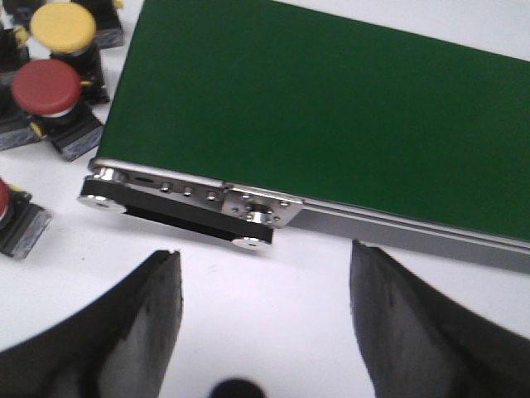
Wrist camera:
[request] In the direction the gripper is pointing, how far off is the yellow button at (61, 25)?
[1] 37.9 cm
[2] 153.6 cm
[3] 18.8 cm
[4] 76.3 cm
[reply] 3
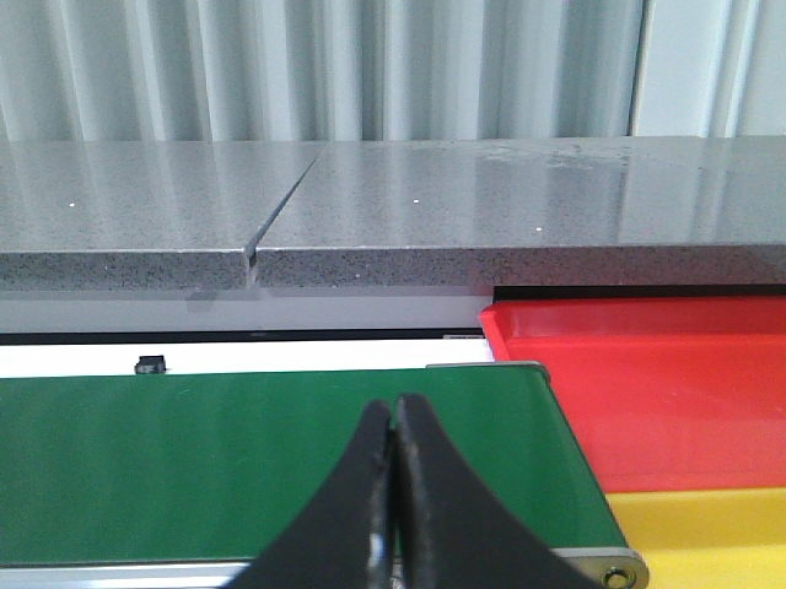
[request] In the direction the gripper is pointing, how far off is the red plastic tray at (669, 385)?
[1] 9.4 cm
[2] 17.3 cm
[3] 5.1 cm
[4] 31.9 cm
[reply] 4
